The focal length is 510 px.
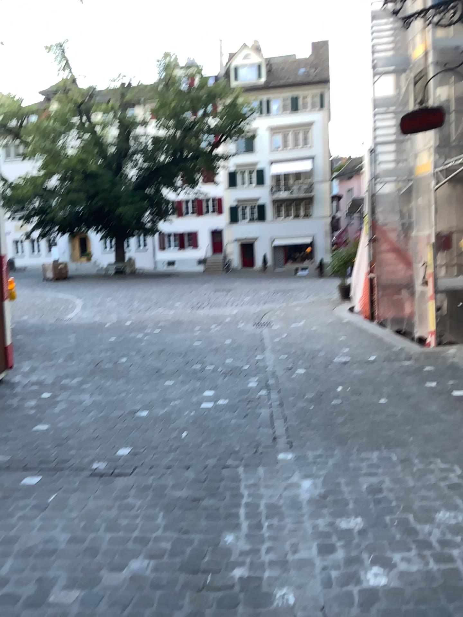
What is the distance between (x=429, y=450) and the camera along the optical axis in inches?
129

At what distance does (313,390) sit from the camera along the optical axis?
186 inches

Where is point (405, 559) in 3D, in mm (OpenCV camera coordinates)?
(728, 1073, 2135)

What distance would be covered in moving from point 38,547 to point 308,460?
5.30 feet

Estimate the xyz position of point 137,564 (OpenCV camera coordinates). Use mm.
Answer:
(-394, 1112, 2172)

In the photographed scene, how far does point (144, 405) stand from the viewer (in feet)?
14.1

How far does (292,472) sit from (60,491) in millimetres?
1331

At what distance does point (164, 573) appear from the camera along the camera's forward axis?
2113 millimetres

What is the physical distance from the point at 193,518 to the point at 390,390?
2740mm

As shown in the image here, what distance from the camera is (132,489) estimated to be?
9.46ft

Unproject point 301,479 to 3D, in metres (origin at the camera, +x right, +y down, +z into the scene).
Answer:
(0.40, 1.01, 2.92)

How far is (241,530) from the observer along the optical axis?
2.40 m

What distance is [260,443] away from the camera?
3.50 metres

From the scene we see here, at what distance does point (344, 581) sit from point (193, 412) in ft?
7.36

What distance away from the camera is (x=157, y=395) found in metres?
4.52

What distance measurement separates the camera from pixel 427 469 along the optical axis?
2961mm
